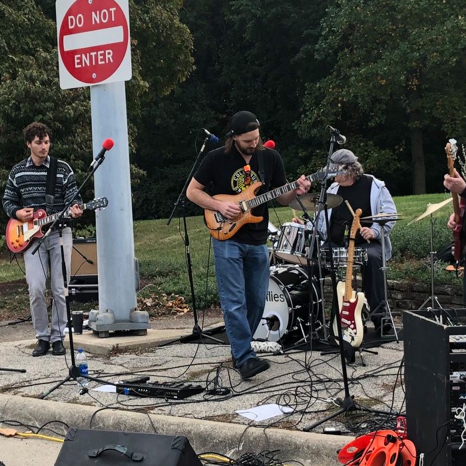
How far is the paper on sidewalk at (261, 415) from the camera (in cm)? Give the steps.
Opposite edges: (243, 418), (292, 407)
Actual span ≈ 34.5 cm
Apparent span = √((292 − 243)² + (418 − 407)²) = 50 px
Focal length ≈ 990 px
Depth = focal length × actual span ÷ apparent span = 990 × 34.5 ÷ 50 = 683.1 cm
